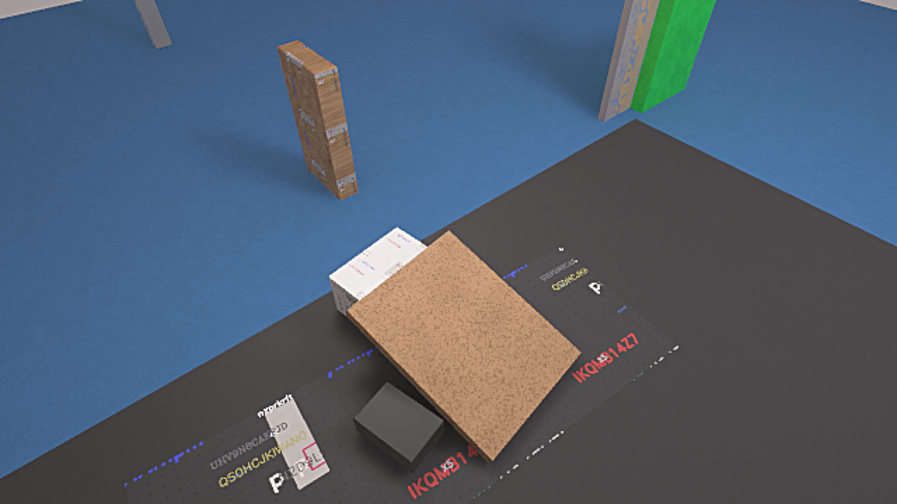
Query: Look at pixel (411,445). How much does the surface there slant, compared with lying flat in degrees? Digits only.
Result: 1
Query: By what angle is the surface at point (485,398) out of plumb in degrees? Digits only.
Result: 72
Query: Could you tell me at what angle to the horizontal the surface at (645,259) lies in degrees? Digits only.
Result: 0
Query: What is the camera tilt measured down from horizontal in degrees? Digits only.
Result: 46
